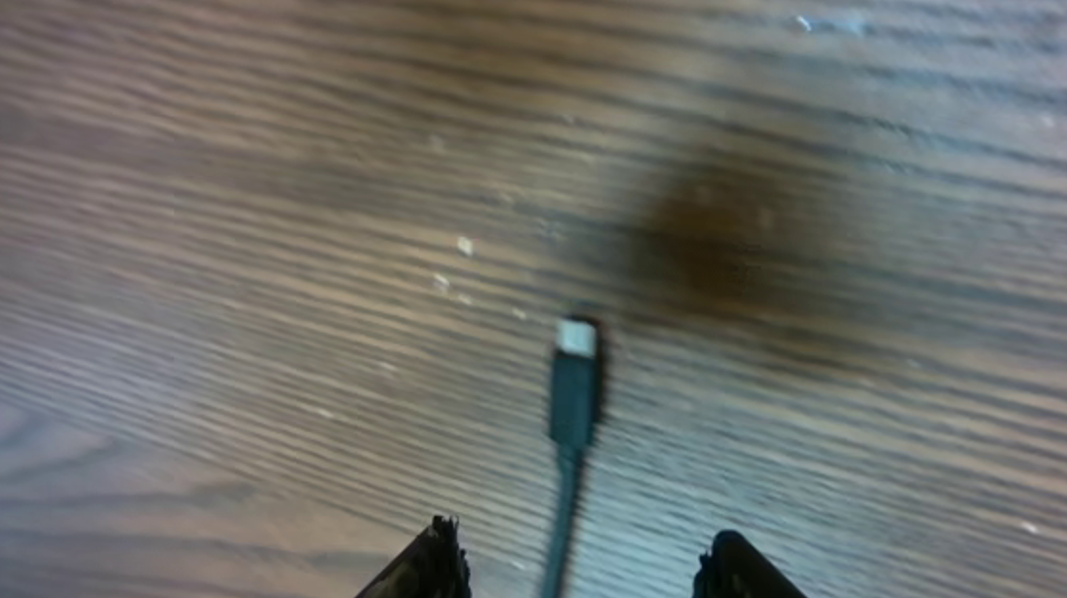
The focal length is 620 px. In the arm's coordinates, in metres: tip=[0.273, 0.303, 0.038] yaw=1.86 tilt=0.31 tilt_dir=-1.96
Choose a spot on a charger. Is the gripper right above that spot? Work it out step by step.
Charger: pixel (566, 467)
Where the gripper would land: (648, 442)
Gap right in the picture ~ -0.019 m
Gap up in the picture ~ -0.007 m
Picture right, in the arm's axes = (cos(yaw), sin(yaw)) = (cos(1.86), sin(1.86)) = (-0.285, 0.958)
Picture up, in the arm's axes = (-sin(yaw), cos(yaw)) = (-0.958, -0.285)
Move = gap right * picture right + gap up * picture up = -0.019 * (-0.285, 0.958) + (-0.007) * (-0.958, -0.285) = (0.012, -0.016) m
Goal = tip + move = (0.273, 0.303) + (0.012, -0.016) = (0.285, 0.287) m
Distance to move = sqrt(0.012**2 + (-0.016)**2) = 0.02000 m
Lined up (within 0.02 m)? 0.02000 >= 0.02, so no
